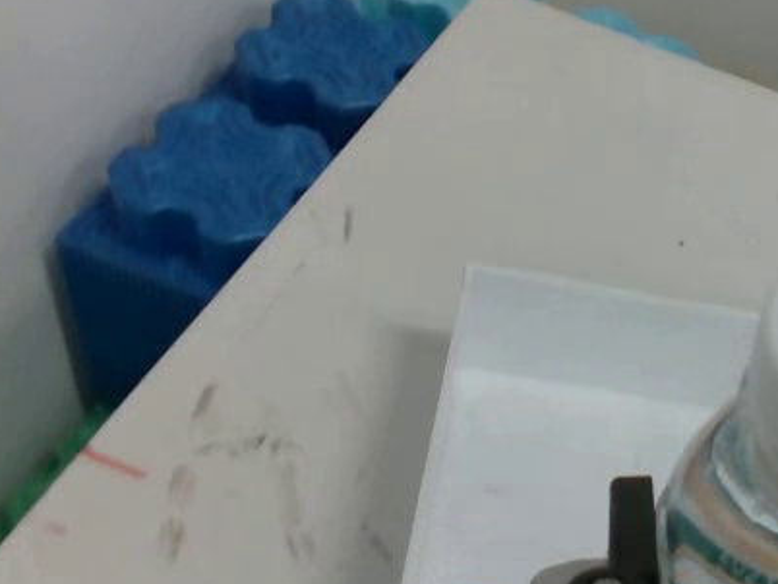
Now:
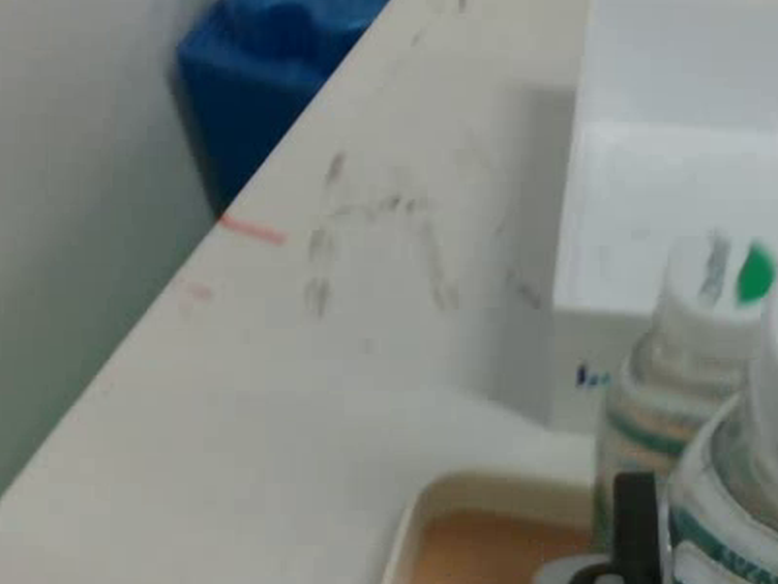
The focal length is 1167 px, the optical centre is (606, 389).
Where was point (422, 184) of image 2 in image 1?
[289, 423]
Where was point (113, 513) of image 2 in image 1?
out of view
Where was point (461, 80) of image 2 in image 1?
[338, 315]
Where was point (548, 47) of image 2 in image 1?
[425, 287]
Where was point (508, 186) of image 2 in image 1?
[372, 431]
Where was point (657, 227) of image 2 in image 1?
[510, 484]
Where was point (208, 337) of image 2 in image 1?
[56, 579]
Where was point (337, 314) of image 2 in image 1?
[190, 559]
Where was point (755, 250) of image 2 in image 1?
out of view
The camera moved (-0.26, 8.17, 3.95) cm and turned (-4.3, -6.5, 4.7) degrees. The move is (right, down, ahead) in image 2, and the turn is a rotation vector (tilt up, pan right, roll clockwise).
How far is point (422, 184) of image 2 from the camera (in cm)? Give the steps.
Same point in image 1: (289, 423)
Lens distortion: small
With the camera's turn undone = (289, 423) rotated by (4.3, 6.5, -4.7) degrees = (428, 356)
Parallax in y = 356 - 184 = 172 px
Pixels from centre = 356 - 389 = -33 px
Depth = (focal length * move down - pixels from centre * move ahead) / parallax = (1167 * 8.17 - (-33) * 3.95) / 172 = (9534.39 - (-130.35)) / 172 = 9664.74 / 172 = 56.2 cm
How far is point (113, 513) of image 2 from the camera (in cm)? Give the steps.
Same point in image 1: out of view, so can't triangulate
Depth by eye ~ 44.2 cm
